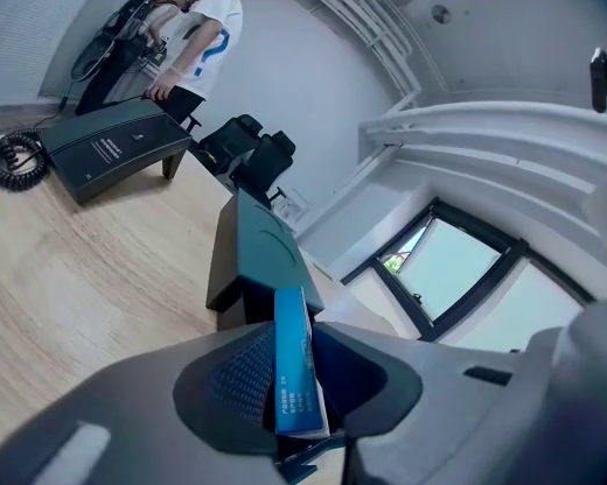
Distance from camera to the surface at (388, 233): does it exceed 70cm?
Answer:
Yes
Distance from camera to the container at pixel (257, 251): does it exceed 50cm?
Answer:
No
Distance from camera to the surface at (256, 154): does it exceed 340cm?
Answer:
No
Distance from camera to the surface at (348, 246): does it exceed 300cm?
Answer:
No
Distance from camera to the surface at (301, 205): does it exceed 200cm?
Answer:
Yes
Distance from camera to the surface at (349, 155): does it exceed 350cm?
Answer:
No
